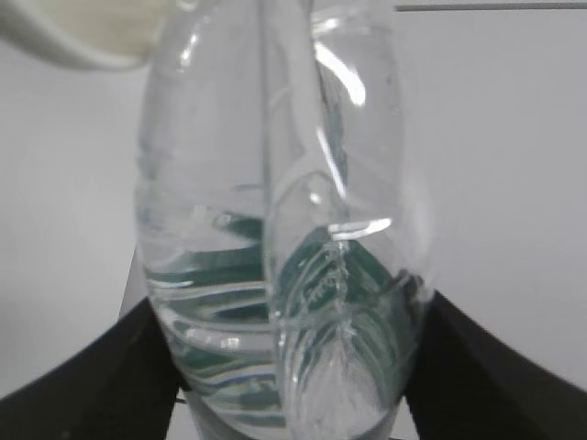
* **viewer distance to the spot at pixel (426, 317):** 95 mm
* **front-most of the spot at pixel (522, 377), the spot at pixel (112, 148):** the spot at pixel (522, 377)
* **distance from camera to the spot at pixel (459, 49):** 390 mm
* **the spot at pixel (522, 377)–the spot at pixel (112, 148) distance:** 404 mm
